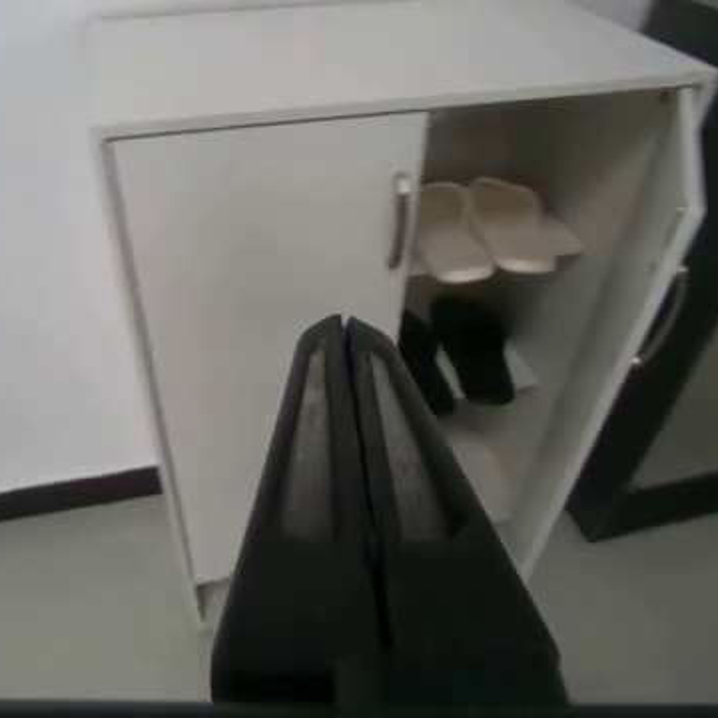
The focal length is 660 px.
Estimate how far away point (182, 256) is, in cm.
50.0
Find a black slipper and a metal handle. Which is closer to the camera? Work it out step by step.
Black slipper: pixel (467, 328), depth ≈ 87.8 cm
Metal handle: pixel (401, 176), depth ≈ 50.8 cm
Depths: 50.8 < 87.8
Closer to the camera: metal handle
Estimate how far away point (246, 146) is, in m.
0.459
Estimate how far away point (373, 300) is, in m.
0.586
